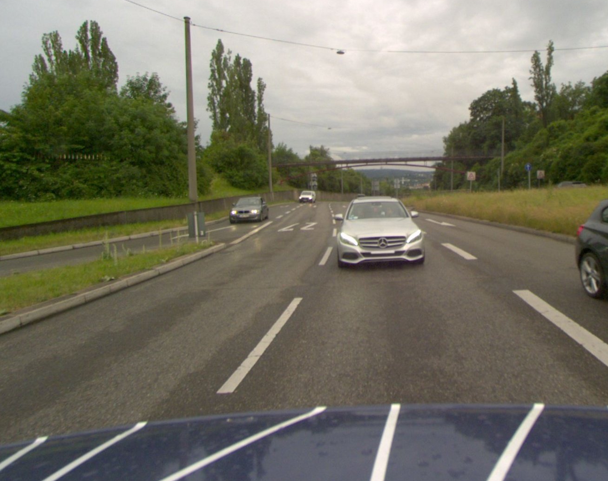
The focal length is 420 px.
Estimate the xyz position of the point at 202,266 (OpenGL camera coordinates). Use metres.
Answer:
(-2.26, -0.55, -11.25)

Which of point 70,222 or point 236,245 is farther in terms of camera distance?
point 70,222

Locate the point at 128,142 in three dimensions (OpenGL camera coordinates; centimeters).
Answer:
(-1031, 622, -2869)

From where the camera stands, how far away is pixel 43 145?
27859 millimetres

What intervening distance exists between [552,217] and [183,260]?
10.7m

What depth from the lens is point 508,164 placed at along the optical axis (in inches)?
2100

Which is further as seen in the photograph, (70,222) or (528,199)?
(70,222)

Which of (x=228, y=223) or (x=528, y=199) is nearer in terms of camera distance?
(x=528, y=199)

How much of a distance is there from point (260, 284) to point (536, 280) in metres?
5.15

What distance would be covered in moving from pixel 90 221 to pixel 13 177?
30.8 ft

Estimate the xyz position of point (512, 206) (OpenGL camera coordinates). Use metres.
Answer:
(8.82, 1.38, -16.36)

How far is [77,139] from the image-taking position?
28.4 meters

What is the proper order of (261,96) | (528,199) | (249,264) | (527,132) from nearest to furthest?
(249,264) < (528,199) < (527,132) < (261,96)

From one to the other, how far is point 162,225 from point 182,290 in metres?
14.6

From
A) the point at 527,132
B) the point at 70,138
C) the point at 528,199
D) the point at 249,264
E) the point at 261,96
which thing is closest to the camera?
the point at 249,264

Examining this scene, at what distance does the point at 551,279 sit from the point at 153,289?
739 centimetres

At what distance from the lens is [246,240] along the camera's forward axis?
55.2 feet

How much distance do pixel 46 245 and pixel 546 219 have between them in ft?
59.8

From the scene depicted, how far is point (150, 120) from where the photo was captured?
96.2 ft

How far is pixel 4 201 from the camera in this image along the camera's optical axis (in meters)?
28.0

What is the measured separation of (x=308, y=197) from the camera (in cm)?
6524

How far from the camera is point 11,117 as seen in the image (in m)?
28.0

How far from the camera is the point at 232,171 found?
47478mm
